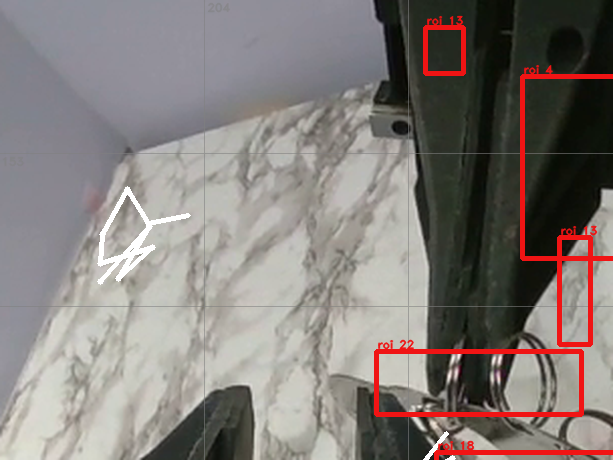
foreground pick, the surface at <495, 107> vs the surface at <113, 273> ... the surface at <495, 107>
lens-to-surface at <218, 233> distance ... 83.3 cm
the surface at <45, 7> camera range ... 92.6 cm
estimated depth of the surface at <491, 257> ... 17.8 cm
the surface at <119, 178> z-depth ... 101.9 cm
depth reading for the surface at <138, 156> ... 103.2 cm
